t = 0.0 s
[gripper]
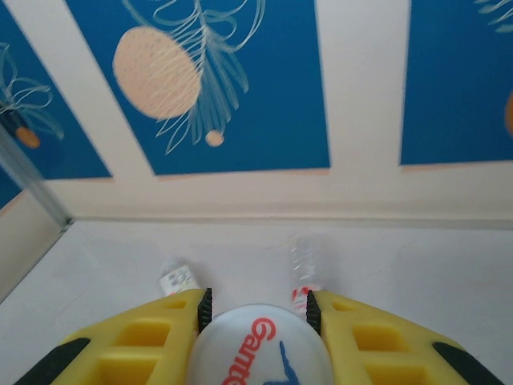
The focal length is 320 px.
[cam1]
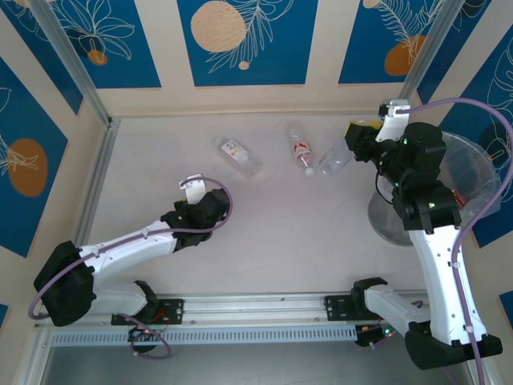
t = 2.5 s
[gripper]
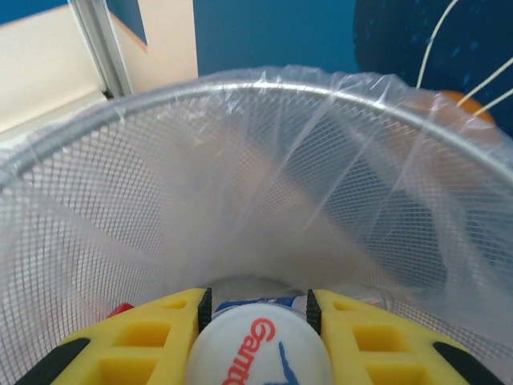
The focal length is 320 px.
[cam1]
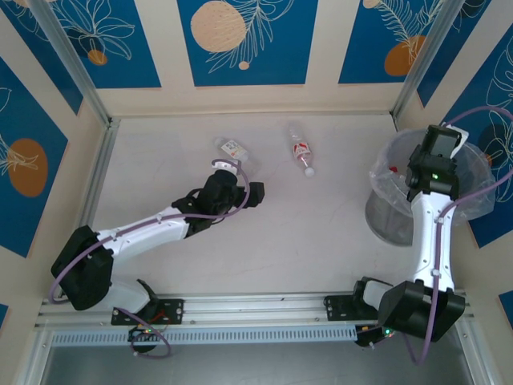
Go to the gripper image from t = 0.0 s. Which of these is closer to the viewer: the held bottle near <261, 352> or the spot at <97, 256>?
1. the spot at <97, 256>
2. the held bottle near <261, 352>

2

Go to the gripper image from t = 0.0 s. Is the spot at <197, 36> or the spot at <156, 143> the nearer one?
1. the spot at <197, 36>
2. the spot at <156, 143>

1

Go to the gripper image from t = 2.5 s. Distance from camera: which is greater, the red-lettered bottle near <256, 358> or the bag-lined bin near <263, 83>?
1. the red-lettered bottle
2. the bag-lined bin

2

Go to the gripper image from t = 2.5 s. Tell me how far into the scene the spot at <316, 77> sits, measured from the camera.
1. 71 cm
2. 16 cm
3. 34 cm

2

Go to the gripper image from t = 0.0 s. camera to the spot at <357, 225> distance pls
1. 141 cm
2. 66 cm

2

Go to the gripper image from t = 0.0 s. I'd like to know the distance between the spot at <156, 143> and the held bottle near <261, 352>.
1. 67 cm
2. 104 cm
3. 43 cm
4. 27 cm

1

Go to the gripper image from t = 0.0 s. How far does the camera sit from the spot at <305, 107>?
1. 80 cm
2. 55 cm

2

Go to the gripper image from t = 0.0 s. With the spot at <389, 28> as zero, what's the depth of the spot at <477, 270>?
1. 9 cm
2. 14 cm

1

